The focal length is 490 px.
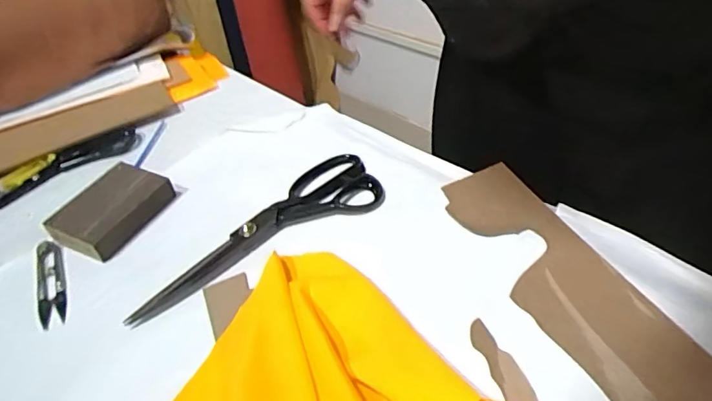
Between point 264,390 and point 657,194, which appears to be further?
point 657,194

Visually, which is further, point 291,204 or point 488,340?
point 291,204

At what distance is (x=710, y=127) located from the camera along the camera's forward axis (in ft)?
1.148

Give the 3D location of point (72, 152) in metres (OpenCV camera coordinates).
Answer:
(-0.338, -0.057, 0.588)

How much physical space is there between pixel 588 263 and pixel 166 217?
393mm

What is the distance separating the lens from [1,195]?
550mm

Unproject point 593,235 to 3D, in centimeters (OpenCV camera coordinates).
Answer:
(19.2, 2.8, 39.9)

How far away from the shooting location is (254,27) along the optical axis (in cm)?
167.3

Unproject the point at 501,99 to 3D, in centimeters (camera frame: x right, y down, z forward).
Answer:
(13.9, -9.7, 47.4)

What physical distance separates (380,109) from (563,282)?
1.395m

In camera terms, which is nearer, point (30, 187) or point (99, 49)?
point (30, 187)

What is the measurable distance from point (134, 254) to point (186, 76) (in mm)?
327

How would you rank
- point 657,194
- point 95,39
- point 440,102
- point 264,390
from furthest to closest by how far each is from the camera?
point 95,39 → point 440,102 → point 657,194 → point 264,390

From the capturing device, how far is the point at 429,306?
37.6 cm

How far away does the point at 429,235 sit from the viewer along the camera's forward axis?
17.11 inches

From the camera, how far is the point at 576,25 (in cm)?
33.8

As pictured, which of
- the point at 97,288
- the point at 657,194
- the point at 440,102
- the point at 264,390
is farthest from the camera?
the point at 440,102

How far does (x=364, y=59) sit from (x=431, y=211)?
1359mm

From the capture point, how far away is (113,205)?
47.4 centimetres

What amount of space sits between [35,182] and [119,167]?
0.133 m

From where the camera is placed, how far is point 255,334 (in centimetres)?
35.8

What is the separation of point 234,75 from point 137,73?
0.428 ft

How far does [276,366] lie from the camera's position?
338 millimetres
